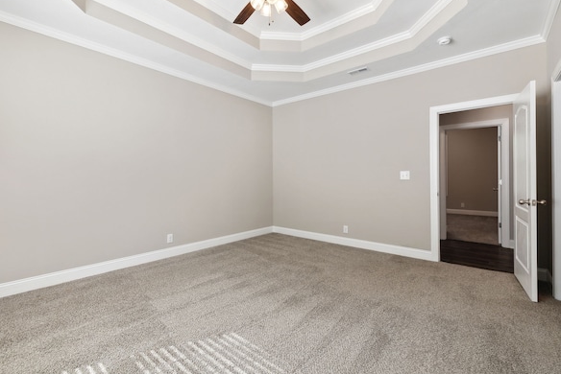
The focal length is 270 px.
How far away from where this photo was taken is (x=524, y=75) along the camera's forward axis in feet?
10.2

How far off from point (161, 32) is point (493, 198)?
8776 millimetres

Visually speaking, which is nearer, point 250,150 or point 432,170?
point 432,170

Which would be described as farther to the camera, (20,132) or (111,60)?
(111,60)

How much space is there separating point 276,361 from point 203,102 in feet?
12.4

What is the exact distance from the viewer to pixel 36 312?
2.31 m

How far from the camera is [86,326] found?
2.09 m

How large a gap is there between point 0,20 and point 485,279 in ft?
18.7

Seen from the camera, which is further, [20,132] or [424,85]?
[424,85]

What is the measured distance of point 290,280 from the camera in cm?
303

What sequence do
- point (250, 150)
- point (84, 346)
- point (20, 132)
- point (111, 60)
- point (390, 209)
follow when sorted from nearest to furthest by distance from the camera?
1. point (84, 346)
2. point (20, 132)
3. point (111, 60)
4. point (390, 209)
5. point (250, 150)

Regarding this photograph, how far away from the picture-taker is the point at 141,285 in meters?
2.89

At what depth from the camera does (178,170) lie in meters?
3.98

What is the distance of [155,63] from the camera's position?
3.62 m

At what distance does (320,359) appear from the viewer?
1.72 meters

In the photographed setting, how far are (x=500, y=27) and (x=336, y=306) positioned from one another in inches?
131

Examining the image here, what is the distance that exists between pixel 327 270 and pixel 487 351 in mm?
1740

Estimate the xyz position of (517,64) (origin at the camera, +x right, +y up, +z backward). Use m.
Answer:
(2.78, 1.44, -3.14)

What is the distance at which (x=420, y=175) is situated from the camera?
12.5 feet

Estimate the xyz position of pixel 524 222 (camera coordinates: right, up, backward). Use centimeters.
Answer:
(246, -36, -271)

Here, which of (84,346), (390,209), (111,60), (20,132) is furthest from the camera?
(390,209)

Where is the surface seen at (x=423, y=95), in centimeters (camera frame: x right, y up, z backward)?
(202, 131, -378)

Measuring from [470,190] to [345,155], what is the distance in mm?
5527
